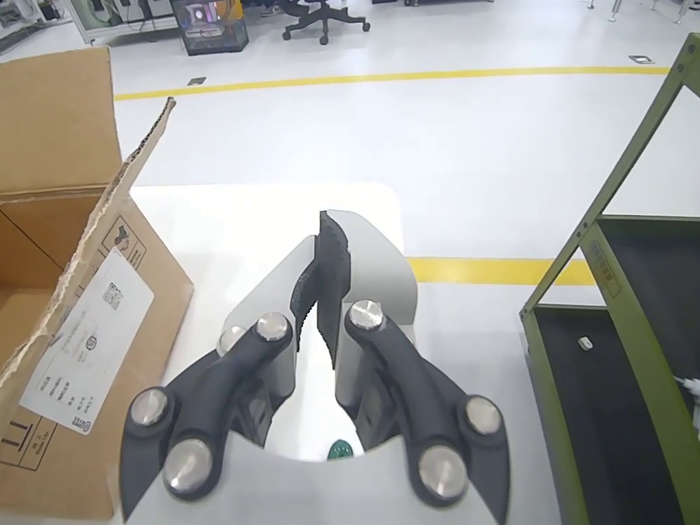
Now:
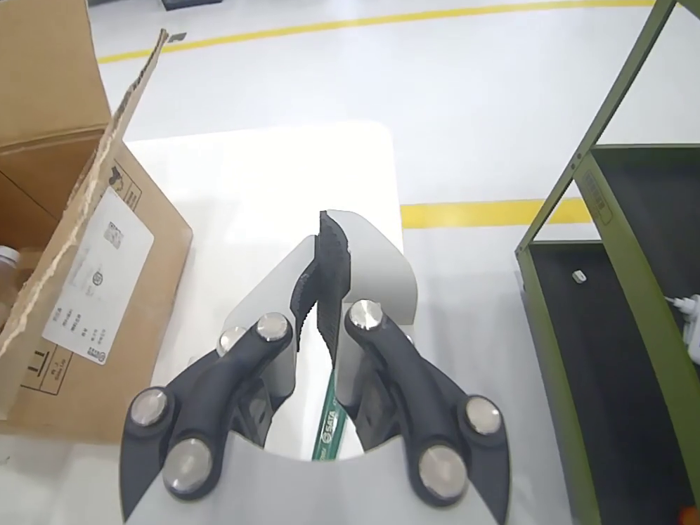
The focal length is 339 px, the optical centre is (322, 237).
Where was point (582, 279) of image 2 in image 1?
[588, 346]
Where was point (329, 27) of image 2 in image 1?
[342, 80]
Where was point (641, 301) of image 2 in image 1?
[650, 380]
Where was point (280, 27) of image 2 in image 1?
[295, 78]
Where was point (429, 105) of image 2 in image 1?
[434, 159]
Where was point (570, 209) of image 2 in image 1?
[574, 272]
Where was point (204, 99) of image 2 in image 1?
[217, 140]
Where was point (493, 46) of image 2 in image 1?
[498, 106]
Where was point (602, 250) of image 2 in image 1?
[607, 317]
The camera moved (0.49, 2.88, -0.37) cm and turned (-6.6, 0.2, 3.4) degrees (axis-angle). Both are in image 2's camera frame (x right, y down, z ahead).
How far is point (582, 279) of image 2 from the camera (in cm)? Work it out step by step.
Match in image 1: (588, 346)
Lens distortion: too large to triangulate
Estimated depth ≈ 79.5 cm
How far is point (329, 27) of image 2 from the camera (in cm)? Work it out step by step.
Match in image 1: (342, 80)
Lens distortion: small
With the camera's turn undone = (342, 80) rotated by (6.6, -0.2, -3.4) degrees = (331, 29)
Shift in x = 331 - 329 = 2 px, too small to triangulate
Estimated depth ≈ 193.7 cm
